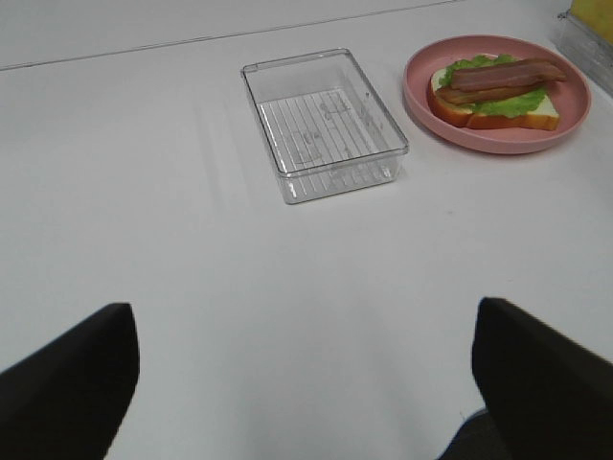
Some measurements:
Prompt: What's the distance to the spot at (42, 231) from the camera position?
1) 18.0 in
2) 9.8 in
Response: 1

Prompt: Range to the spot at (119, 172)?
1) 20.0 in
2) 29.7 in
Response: 1

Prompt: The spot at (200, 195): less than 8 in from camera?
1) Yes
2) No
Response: 2

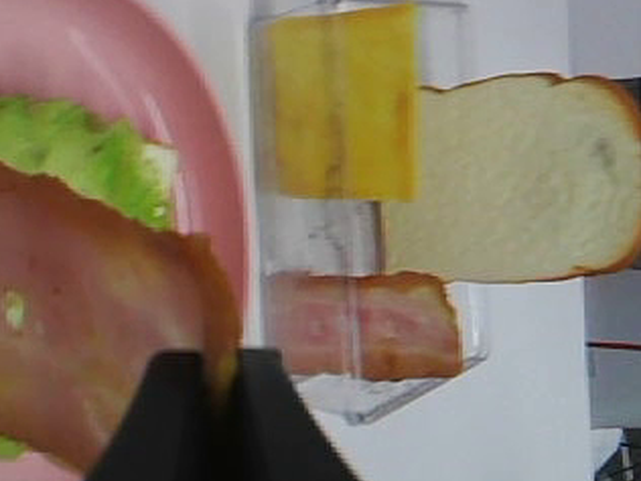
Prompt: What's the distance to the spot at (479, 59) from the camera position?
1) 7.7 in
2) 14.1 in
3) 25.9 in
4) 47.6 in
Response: 3

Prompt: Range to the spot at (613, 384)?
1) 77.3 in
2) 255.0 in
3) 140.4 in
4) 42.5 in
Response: 1

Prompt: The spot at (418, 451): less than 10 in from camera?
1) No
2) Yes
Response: 1

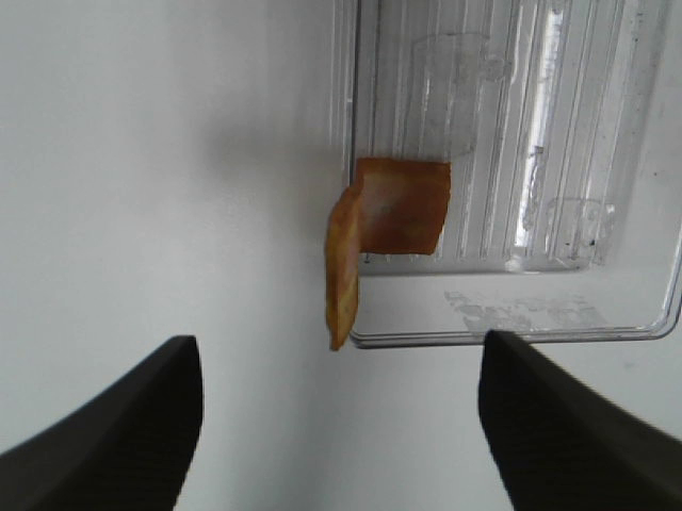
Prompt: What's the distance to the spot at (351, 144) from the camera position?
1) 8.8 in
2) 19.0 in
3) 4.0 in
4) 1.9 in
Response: 1

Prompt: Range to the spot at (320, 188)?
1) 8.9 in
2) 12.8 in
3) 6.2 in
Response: 1

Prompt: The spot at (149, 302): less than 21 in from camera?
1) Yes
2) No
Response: 1

